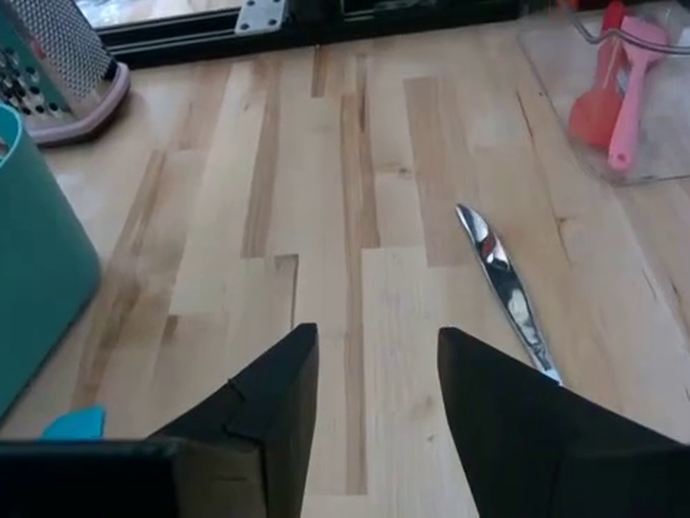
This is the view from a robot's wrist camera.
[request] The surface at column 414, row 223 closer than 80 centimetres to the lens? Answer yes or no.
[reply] Yes
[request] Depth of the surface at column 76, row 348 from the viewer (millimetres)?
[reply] About 300 millimetres
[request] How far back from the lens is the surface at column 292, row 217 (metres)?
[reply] About 0.348 metres
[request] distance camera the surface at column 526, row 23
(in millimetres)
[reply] About 464 millimetres
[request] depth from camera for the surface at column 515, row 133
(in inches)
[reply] About 14.8 inches
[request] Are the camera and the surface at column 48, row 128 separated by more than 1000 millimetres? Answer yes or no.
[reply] No
